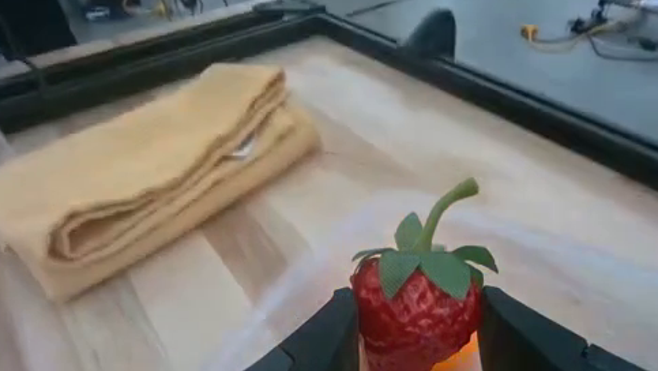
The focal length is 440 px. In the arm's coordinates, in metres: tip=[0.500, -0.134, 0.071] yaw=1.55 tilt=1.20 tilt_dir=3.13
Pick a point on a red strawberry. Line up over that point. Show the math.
Red strawberry: pixel (414, 302)
Spot straight below the gripper: (418, 304)
Gap right in the image ≈ -0.002 m
Gap up in the image ≈ -0.006 m
Image right, in the arm's axes = (cos(yaw), sin(yaw)) = (cos(1.55), sin(1.55)) = (0.021, 1.000)
Image up, in the arm's axes = (-sin(yaw), cos(yaw)) = (-1.000, 0.021)
Move = gap right · image right + gap up · image up = -0.002 · (0.021, 1.000) + (-0.006) · (-1.000, 0.021) = (0.006, -0.002) m
Target = tip + move = (0.500, -0.134) + (0.006, -0.002) = (0.506, -0.136) m
Length of the move = √(0.006² + (-0.002)²) = 0.006 m
Already lined up (within 0.02 m)? 0.006 < 0.02, so yes
